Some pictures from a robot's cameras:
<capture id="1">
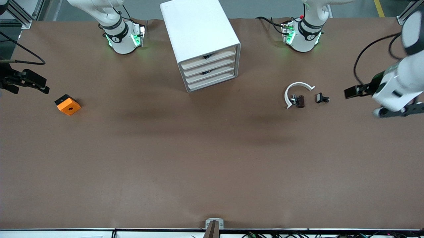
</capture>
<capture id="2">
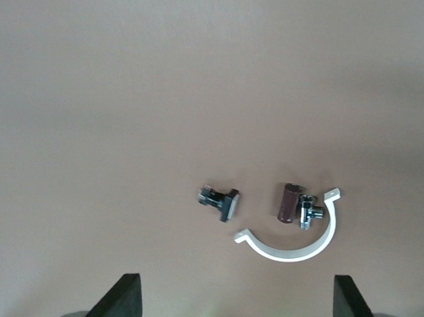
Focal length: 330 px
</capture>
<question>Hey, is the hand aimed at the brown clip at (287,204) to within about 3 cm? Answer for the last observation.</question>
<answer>no</answer>
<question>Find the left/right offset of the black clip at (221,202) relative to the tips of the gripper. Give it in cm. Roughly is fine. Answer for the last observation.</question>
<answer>5 cm left</answer>
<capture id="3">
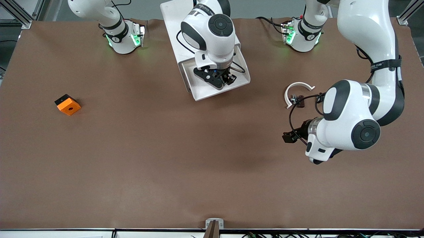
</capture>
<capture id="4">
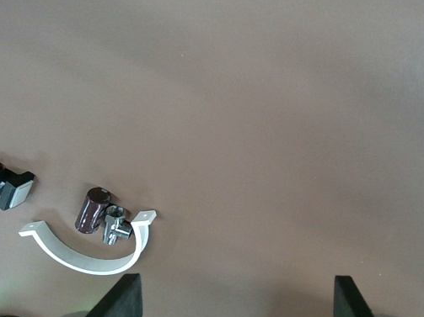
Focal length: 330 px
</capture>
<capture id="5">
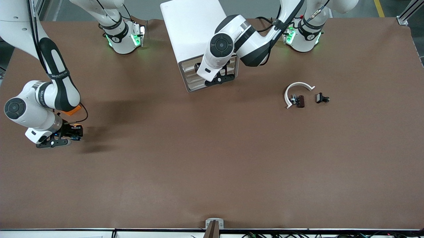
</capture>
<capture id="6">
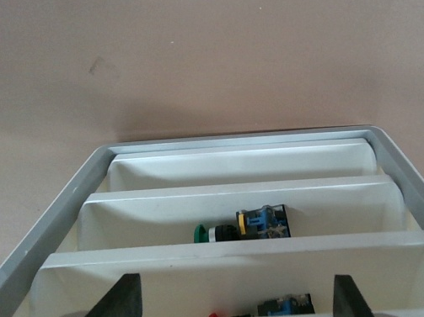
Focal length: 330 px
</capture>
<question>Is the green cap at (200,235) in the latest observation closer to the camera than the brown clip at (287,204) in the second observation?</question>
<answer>yes</answer>
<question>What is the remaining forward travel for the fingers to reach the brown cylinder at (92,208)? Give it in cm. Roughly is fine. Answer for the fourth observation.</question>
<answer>25 cm</answer>
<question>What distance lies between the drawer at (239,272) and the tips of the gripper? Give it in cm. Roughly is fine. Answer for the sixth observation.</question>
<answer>5 cm</answer>
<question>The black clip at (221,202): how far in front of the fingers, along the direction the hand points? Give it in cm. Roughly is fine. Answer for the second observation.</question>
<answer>38 cm</answer>
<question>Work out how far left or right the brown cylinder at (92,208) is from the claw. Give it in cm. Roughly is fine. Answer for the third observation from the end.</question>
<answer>20 cm left</answer>
